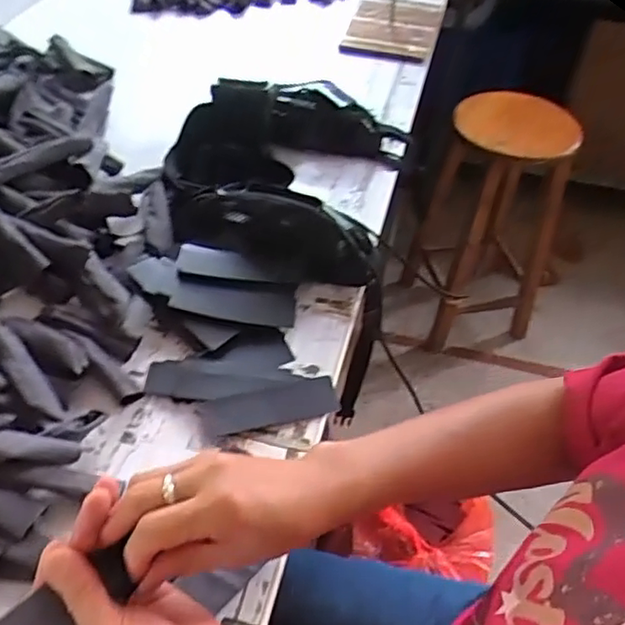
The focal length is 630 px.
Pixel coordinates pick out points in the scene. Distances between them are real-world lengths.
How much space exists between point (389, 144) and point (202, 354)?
1.707 ft

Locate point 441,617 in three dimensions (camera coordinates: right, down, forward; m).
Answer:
(0.138, 0.326, 0.675)

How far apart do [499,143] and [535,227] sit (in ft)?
1.488

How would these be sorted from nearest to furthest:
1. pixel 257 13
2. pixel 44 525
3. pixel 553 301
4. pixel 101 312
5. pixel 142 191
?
pixel 44 525 → pixel 101 312 → pixel 142 191 → pixel 257 13 → pixel 553 301

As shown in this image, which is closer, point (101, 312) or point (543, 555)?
point (543, 555)

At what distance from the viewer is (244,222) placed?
82.5 cm

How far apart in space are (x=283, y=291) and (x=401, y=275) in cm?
116.2

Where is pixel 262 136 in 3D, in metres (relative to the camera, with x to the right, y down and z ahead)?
(-0.081, -0.286, 1.024)

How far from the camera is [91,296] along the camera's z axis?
775mm

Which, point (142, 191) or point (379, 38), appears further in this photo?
point (379, 38)

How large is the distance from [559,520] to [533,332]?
5.655 ft

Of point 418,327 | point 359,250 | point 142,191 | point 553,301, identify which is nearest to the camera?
point 359,250

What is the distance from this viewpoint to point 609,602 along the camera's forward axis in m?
0.299

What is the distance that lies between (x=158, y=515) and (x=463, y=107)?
1.281 metres

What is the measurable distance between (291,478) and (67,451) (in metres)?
0.297

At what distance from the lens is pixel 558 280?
200.3 centimetres

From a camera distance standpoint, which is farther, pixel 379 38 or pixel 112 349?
pixel 379 38

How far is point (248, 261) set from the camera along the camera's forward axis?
31.29 inches

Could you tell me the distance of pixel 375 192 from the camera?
0.974m

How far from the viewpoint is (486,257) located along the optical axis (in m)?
1.931

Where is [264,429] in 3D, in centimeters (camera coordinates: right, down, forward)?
(-5.2, 12.5, 67.3)

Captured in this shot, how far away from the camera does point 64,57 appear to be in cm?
119.7

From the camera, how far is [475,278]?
1.965 meters
